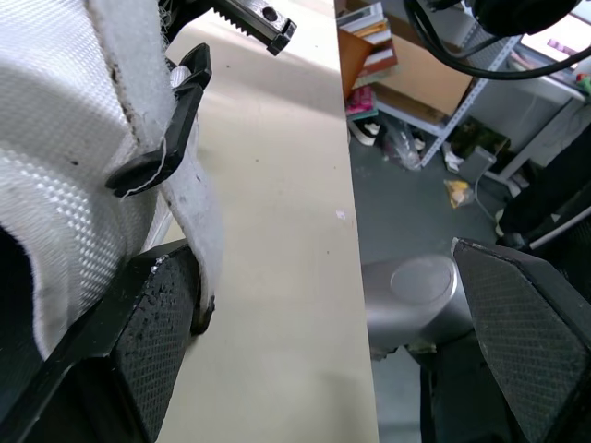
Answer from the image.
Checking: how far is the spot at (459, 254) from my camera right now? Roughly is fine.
Approx. 0.10 m

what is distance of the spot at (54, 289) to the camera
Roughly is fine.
Approx. 0.06 m

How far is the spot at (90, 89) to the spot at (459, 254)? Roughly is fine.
Approx. 0.10 m

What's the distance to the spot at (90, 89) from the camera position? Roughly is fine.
Approx. 0.07 m

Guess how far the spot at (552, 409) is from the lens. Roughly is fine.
Approx. 0.06 m

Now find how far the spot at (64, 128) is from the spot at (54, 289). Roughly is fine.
Approx. 0.03 m

